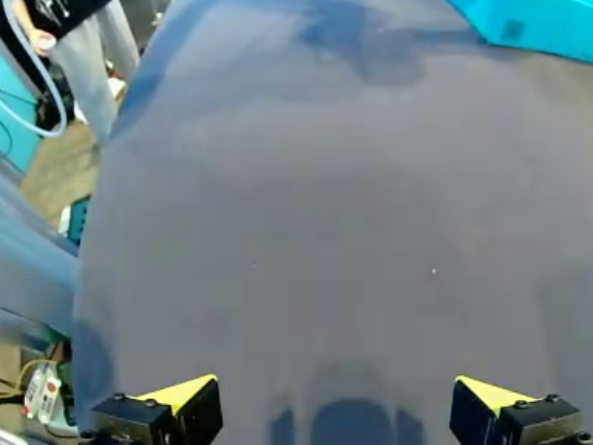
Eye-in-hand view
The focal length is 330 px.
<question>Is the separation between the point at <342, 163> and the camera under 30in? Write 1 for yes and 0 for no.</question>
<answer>1</answer>
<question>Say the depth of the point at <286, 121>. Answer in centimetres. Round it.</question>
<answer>39cm</answer>
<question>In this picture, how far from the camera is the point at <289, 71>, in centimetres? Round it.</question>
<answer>44cm</answer>
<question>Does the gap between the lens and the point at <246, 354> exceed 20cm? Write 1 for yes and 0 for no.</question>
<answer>1</answer>
